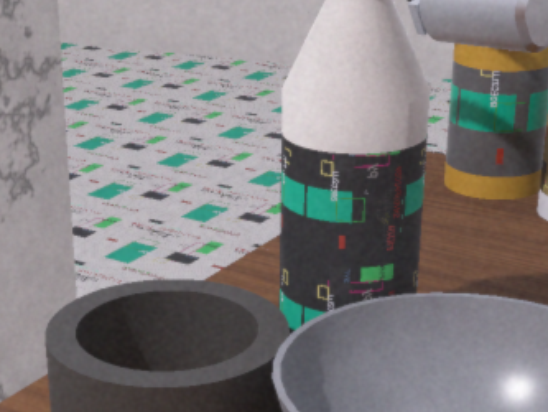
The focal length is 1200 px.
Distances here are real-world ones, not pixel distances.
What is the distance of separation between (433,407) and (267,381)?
0.082 m

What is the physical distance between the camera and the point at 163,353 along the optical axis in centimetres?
54.1

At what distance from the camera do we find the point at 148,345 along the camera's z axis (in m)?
0.538

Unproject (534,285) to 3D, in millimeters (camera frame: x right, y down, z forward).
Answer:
(138, 43, 656)

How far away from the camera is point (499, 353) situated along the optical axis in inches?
20.38

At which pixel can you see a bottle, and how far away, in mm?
(497, 121), 763 mm

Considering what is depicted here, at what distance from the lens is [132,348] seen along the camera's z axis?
0.535m

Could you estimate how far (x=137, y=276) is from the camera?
8.899 ft

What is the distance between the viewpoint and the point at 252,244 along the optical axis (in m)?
2.892

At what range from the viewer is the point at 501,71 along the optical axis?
75.3 centimetres

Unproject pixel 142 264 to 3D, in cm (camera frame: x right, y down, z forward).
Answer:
(-30.4, 13.5, 277.5)

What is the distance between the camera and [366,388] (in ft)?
1.664
